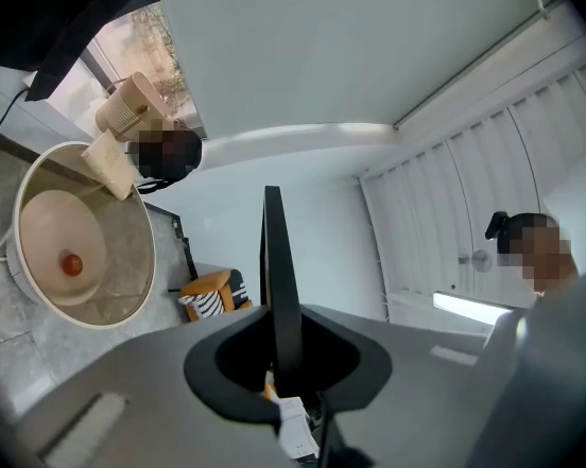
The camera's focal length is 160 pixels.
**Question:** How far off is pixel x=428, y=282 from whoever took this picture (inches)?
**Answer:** 69.8in.

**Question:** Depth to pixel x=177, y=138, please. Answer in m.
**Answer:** 0.616m.

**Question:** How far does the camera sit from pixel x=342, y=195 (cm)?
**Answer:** 231.1cm.

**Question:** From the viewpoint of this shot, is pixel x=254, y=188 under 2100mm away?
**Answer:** Yes.

